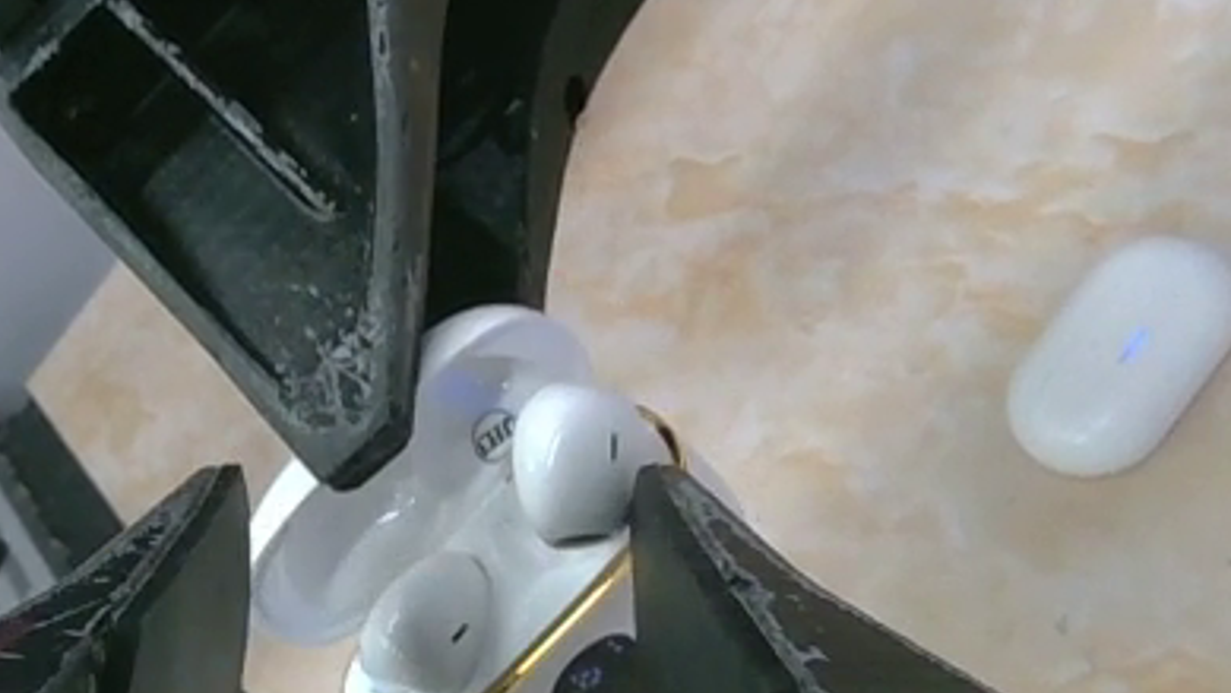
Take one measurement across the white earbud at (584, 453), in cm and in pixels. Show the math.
Actual span ≈ 1.8 cm
Opposite edges: (525, 514), (632, 406)
Span in the image = √((632 - 525)² + (514 - 406)²) = 152 px
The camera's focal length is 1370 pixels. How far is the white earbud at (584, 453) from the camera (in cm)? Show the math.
Distance from the camera = focal length · actual span / span in the image = 1370 · 1.8 / 152 = 16.2 cm
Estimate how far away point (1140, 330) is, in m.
0.33
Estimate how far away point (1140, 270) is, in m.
0.34
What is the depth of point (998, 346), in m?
0.38
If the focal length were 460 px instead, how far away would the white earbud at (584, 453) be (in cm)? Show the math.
Distance from the camera = focal length · actual span / span in the image = 460 · 1.8 / 152 = 5.4 cm
